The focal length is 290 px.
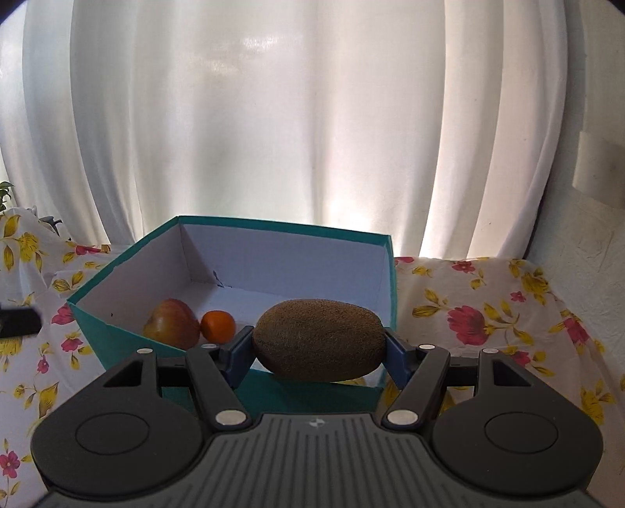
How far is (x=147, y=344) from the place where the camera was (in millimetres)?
172

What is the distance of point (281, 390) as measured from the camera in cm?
16.3

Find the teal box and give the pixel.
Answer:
(129, 332)

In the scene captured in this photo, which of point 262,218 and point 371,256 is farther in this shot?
point 262,218

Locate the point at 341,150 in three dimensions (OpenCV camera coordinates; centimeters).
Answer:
(3.7, -16.0, 39.4)

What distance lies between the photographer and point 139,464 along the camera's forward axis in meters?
0.036

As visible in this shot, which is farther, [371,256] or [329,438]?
[371,256]

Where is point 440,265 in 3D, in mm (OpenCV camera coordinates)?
(213, 5, 467)

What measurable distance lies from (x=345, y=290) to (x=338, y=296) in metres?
0.013

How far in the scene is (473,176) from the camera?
0.390 meters

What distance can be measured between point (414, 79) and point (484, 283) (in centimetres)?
33.2

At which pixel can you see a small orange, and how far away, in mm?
(218, 326), 292 mm

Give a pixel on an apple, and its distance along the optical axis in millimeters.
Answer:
[172, 324], 258 millimeters

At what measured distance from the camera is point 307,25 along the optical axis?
0.953ft

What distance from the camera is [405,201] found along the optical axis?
0.429 m

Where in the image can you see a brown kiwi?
(318,339)

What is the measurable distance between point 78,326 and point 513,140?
0.732 meters

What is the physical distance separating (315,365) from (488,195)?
45.3 centimetres

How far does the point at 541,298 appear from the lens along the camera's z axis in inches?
14.92

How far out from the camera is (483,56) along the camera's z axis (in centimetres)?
28.0

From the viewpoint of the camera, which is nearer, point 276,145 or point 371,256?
point 371,256
